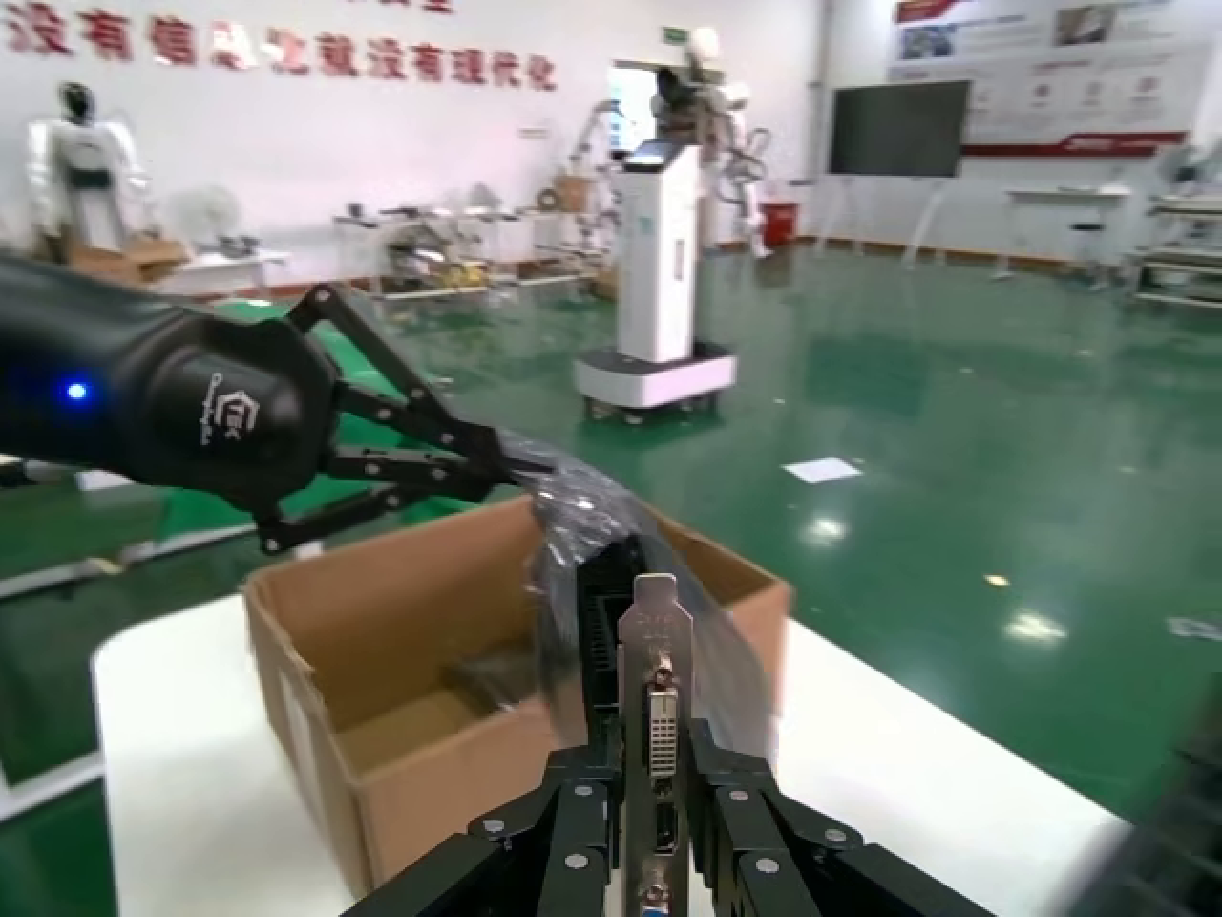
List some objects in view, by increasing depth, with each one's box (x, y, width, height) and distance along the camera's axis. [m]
brown cardboard box: [244, 497, 546, 399], 0.601 m
white paper sheet: [783, 457, 80, 28], 2.889 m
black display screen: [624, 139, 63, 33], 3.106 m
white humanoid robot: [651, 27, 118, 231], 3.156 m
white mobile robot: [575, 29, 193, 389], 3.351 m
white humanoid robot: [29, 82, 129, 180], 4.642 m
brown cardboard box: [67, 237, 122, 50], 4.678 m
black stool: [1067, 222, 40, 70], 5.691 m
brown cardboard box: [592, 266, 27, 36], 5.725 m
brown cardboard box: [554, 174, 38, 40], 5.821 m
black display screen: [831, 82, 139, 96], 6.148 m
red bin: [762, 203, 36, 45], 7.067 m

